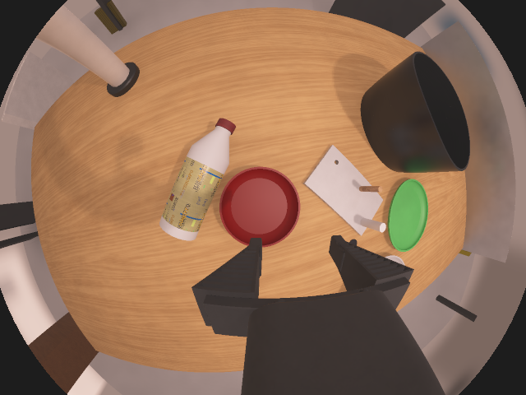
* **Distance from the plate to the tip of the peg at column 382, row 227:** 0.059 metres
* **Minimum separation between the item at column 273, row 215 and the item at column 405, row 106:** 0.199 metres
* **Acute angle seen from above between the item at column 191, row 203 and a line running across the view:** 64°
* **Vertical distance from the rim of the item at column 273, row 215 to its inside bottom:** 0.022 metres
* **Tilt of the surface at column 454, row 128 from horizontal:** 90°
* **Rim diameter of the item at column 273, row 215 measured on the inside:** 0.120 metres
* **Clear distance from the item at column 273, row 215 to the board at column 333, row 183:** 0.026 metres
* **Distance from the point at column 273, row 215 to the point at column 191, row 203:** 0.135 metres
